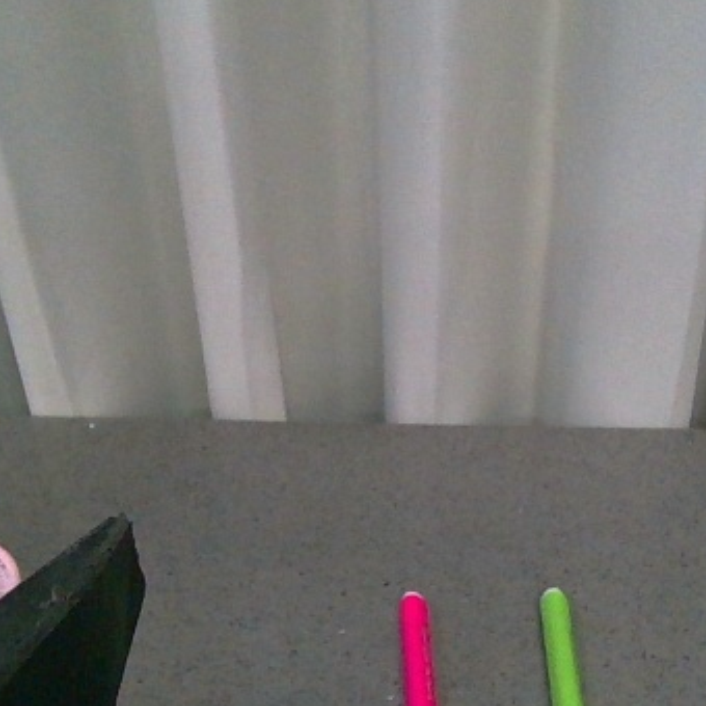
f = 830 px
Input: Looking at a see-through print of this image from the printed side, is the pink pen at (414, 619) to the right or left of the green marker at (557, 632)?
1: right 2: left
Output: 2
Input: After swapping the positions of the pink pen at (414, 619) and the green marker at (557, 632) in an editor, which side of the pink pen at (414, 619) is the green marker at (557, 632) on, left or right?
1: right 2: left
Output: 2
